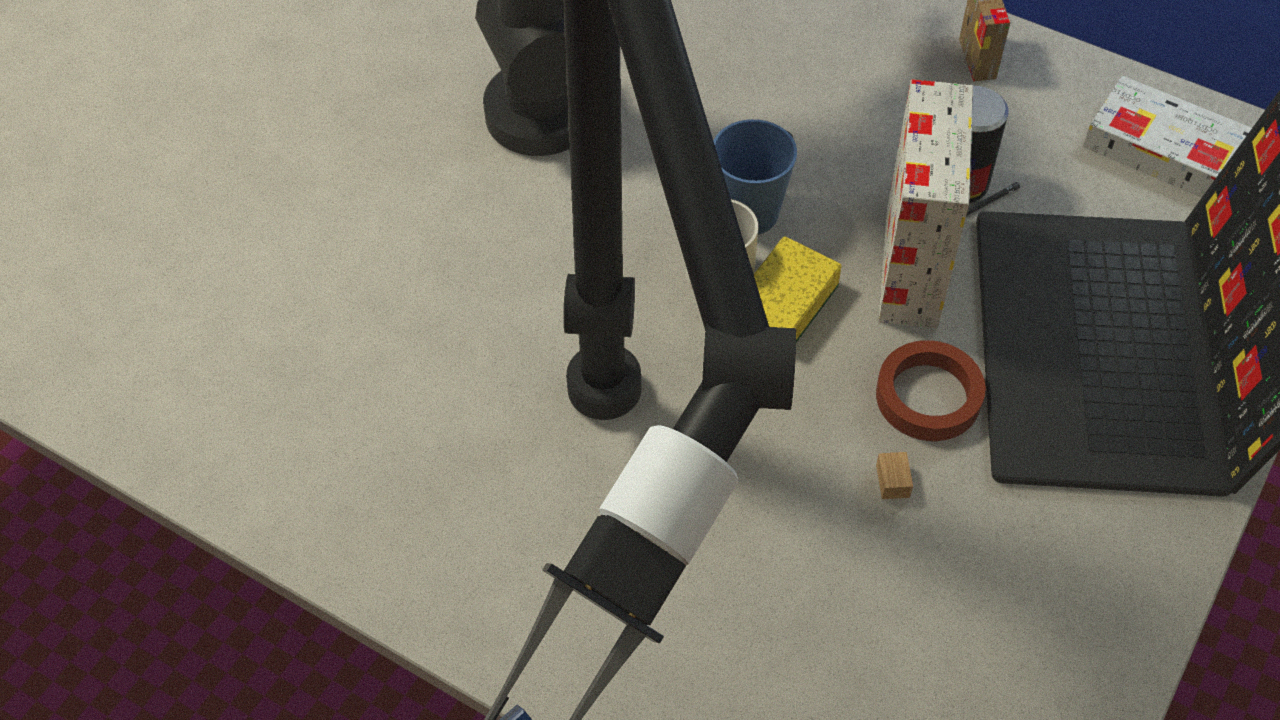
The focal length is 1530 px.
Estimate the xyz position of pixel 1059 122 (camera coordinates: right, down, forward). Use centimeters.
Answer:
(47.8, -27.1, 174.5)

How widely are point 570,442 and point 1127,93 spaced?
2.469ft

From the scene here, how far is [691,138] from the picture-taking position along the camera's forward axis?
41.13 inches

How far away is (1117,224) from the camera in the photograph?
5.391 ft

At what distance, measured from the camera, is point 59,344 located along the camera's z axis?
158.6 cm

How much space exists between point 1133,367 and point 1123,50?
596 mm

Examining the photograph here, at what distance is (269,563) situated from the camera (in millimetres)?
1439

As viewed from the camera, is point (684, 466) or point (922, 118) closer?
point (684, 466)

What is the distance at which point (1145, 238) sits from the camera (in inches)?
64.24

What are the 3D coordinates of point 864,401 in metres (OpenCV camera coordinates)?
(0.225, 0.042, 1.533)

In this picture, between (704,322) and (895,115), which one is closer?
(704,322)

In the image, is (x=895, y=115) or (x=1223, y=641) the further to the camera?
(x=1223, y=641)

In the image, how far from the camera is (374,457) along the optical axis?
1.503 m

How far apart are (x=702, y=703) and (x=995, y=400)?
1.408 feet

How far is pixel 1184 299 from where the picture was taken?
1585mm

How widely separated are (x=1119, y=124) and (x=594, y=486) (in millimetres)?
720

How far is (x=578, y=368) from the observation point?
1518 mm
